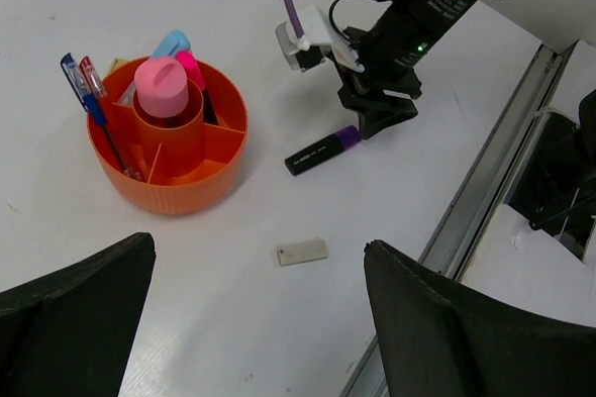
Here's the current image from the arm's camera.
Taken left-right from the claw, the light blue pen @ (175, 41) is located 8 cm to the left.
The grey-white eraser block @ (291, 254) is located 29 cm from the end effector's fingertips.
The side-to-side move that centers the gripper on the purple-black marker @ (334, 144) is 8 cm to the right.
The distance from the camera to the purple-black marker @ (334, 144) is 49 cm.
